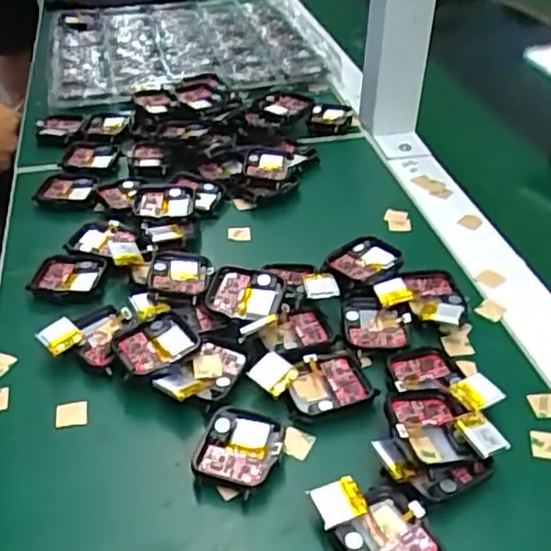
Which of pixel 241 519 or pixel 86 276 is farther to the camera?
pixel 86 276

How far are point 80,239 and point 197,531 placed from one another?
8.95 inches

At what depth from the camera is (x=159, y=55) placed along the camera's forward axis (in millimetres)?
695

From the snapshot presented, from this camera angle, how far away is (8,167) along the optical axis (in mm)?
698

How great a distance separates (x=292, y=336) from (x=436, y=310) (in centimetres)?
8.3

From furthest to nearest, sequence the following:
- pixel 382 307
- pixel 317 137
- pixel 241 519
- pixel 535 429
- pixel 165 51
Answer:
pixel 165 51 > pixel 317 137 > pixel 382 307 > pixel 535 429 > pixel 241 519

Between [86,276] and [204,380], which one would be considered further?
[86,276]

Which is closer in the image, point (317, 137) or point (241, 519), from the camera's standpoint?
point (241, 519)

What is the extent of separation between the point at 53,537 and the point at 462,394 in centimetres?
20.5

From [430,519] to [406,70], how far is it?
14.91 inches

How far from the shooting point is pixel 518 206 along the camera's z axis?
1.677 metres

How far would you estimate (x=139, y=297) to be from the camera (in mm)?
392

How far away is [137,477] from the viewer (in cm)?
31.7

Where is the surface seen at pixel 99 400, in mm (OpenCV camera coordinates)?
(-93, 67, 355)

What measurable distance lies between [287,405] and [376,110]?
32.7 cm

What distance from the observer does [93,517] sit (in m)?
0.301

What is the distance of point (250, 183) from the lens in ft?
1.648

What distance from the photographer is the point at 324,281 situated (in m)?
0.397

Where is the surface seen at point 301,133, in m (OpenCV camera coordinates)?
(0.023, -0.126, 0.596)

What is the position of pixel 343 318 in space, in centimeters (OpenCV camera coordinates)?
(4.0, 2.5, 39.8)

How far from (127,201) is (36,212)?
0.229ft

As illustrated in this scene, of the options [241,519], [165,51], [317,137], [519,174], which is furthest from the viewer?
[519,174]

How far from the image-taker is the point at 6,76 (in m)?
1.839
